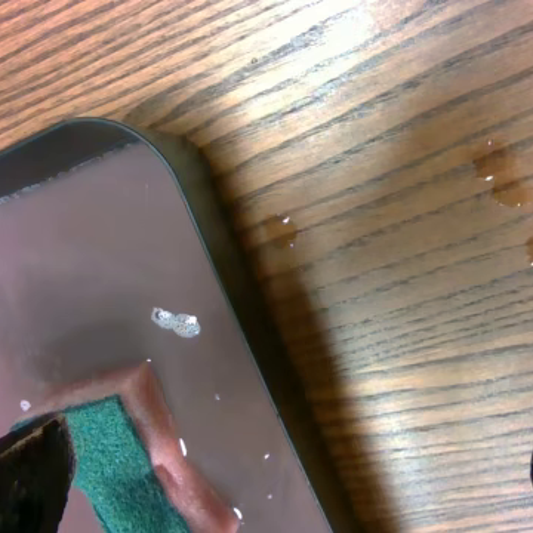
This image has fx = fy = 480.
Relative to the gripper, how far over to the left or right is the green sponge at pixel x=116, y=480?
Left: 8.0 cm
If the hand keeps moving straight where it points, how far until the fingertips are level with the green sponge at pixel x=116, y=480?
Approximately 7.6 cm
